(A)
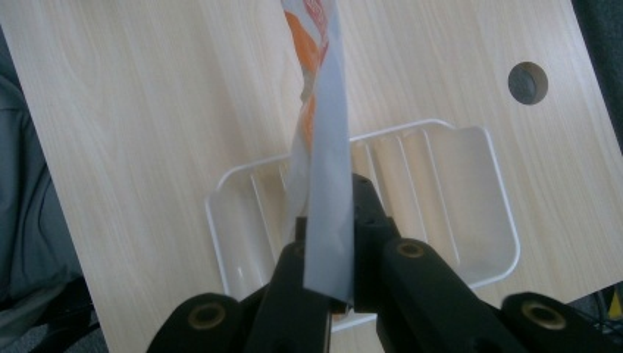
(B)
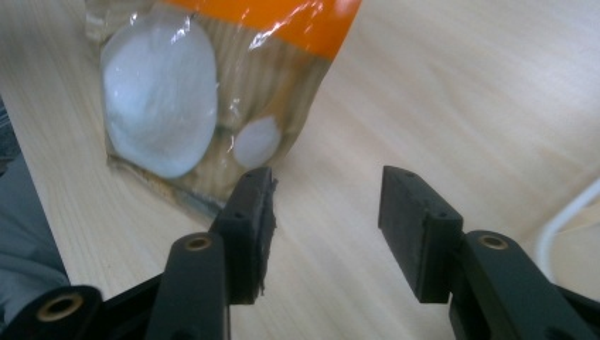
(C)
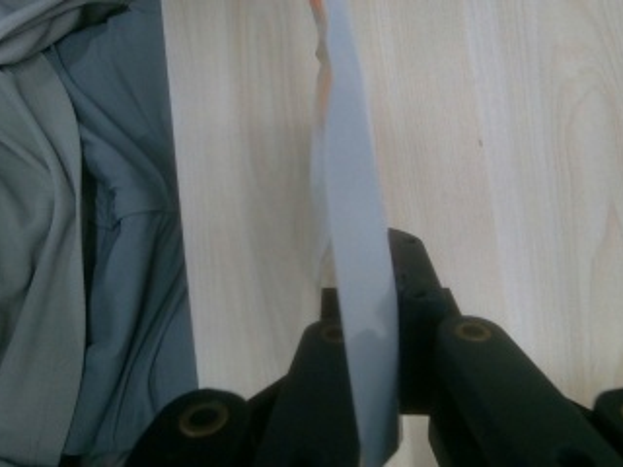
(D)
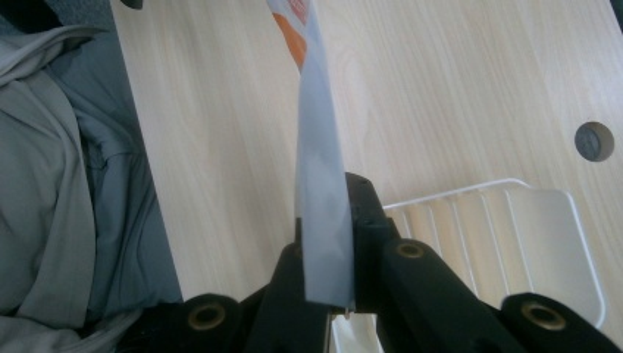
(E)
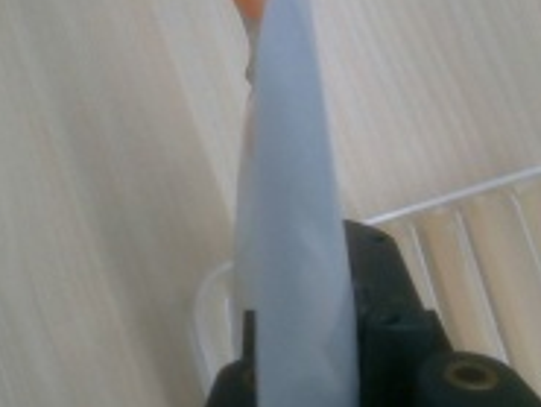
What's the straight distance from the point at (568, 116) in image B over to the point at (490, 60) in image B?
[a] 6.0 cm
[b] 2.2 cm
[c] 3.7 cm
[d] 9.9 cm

a

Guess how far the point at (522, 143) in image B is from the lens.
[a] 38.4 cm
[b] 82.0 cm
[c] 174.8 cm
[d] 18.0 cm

d

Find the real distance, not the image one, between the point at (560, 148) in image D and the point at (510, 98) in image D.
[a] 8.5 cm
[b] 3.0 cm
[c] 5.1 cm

a

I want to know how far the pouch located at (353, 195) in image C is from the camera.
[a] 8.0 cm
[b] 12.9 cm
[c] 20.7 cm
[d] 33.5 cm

a

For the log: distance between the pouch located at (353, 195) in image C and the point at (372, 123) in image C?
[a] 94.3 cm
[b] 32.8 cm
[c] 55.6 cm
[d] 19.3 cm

d

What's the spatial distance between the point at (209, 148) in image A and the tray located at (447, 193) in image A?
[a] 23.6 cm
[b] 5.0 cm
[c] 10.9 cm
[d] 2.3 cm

a

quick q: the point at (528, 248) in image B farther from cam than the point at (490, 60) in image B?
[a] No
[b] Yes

a

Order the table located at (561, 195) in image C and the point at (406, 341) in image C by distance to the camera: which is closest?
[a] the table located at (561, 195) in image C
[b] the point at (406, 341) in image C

b

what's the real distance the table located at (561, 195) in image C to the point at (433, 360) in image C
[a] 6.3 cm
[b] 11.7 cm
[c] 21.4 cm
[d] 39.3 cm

c

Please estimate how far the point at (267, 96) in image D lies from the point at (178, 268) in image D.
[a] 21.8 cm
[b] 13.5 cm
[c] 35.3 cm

a

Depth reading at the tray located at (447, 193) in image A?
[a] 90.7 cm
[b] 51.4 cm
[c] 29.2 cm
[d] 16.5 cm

c

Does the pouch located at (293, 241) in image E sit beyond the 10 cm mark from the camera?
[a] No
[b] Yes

a

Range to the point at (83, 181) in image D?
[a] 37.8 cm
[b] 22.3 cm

a

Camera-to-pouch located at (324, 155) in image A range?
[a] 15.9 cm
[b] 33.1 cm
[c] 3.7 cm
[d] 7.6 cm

d

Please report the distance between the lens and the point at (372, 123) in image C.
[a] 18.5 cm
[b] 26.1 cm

b

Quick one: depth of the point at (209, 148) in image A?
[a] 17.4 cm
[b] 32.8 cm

b

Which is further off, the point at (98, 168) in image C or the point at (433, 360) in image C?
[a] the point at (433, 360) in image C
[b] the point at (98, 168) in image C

b

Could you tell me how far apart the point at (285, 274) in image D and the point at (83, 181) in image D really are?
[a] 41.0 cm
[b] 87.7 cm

a

